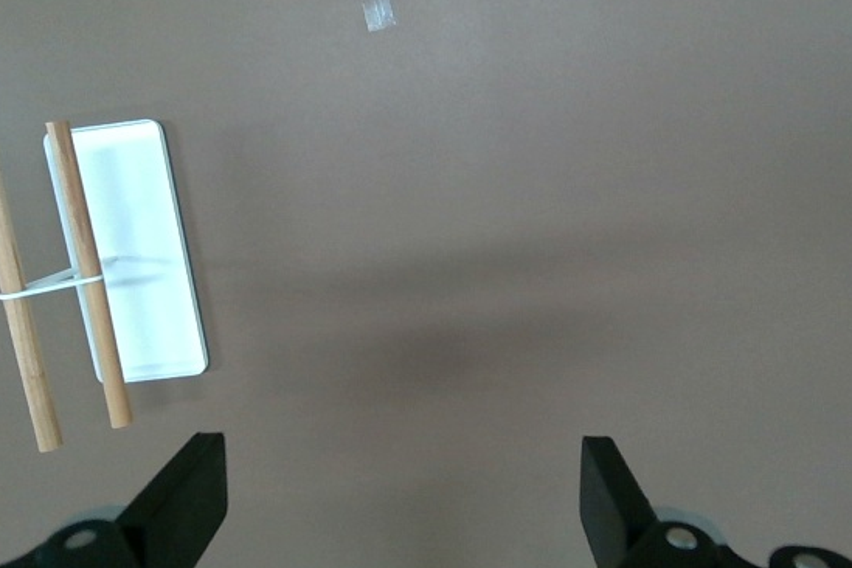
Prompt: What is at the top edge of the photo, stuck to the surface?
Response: A small piece of clear tape

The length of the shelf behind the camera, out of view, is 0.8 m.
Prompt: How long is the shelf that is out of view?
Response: 0.8 m

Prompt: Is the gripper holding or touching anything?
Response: No, nothing

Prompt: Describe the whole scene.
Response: A robot gripper's two black fingers reach in from the bottom of the view over a plain grey-brown surface. On the left are a pale rectangular object with rounded corners and two wooden rods joined by a thin white piece. A small bit of clear tape is at the top, and soft shadows fall across the middle.

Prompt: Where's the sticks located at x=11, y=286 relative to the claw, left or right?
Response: The sticks located at x=11, y=286 lies to the gripper's left.

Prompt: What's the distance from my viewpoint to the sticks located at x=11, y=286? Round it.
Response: The sticks located at x=11, y=286 is at a depth of 42 cm.

